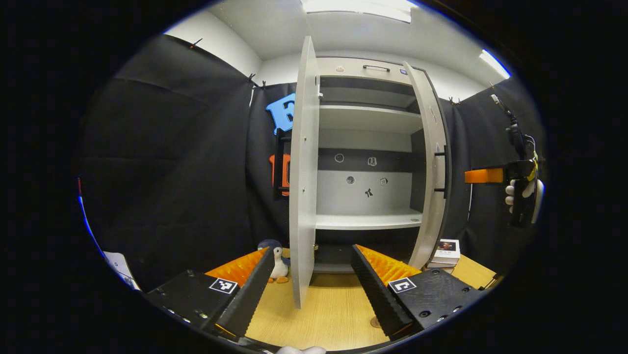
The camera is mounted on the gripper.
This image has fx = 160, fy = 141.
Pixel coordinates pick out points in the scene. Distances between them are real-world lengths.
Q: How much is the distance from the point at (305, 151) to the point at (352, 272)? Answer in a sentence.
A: The Euclidean distance from the point at (305, 151) to the point at (352, 272) measures 0.478 metres.
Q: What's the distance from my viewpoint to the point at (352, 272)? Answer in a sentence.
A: From where the picture was taken, the point at (352, 272) is about 0.442 metres away.
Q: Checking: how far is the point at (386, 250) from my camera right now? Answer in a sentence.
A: The z-distance from the camera to the point at (386, 250) is 0.573 metres.
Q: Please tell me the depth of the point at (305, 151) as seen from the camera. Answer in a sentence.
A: The depth at the point at (305, 151) is 0.266 metres.
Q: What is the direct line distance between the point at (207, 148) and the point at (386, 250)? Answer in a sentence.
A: The actual distance between the point at (207, 148) and the point at (386, 250) is close to 1.029 metres.
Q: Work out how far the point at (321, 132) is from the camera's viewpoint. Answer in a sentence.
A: Measured from the camera, the point at (321, 132) is 0.704 metres away.
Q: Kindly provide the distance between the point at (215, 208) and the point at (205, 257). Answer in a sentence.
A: The Euclidean distance from the point at (215, 208) to the point at (205, 257) measures 0.334 metres.
